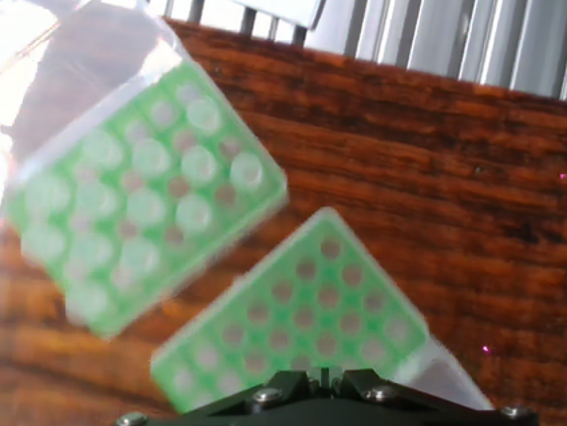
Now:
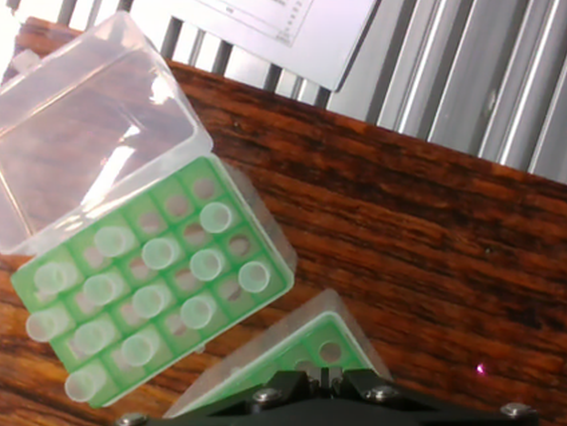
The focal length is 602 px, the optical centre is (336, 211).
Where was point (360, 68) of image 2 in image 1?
[333, 4]
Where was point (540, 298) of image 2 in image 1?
[535, 211]
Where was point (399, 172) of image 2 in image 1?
[382, 101]
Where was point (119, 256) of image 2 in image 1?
[110, 169]
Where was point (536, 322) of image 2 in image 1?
[534, 236]
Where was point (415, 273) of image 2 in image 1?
[408, 200]
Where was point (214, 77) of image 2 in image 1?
[191, 25]
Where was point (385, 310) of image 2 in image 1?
[383, 239]
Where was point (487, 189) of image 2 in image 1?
[470, 109]
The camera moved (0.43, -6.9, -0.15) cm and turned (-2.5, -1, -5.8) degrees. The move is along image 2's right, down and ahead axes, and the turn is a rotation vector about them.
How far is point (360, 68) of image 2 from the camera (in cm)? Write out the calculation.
In image 1: (333, 4)
Lens distortion: small
Without the rotation = (333, 4) rotated by (2.5, 1, 5.8) degrees = (366, -25)
Shift in y = -25 − 68 = -93 px
Pixels from centre = -25 − 211 = -236 px
Depth = (focal length × move down − pixels from centre × move ahead) ÷ shift = (602 × (-6.9) − (-236) × (-0.15)) ÷ (-93) = (-4153.8 − 35.4) ÷ (-93) = -4189.2 ÷ (-93) = 45.0 cm
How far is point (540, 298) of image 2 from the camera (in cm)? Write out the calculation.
In image 1: (535, 211)
Lens distortion: small
Without the rotation = (535, 211) rotated by (2.5, 1, 5.8) degrees = (547, 205)
Shift in y = 205 − 298 = -93 px
Pixels from centre = 205 − 211 = -6 px
Depth = (focal length × move down − pixels from centre × move ahead) ÷ shift = (602 × (-6.9) − (-6) × (-0.15)) ÷ (-93) = (-4153.8 − 0.9) ÷ (-93) = -4154.7 ÷ (-93) = 44.7 cm
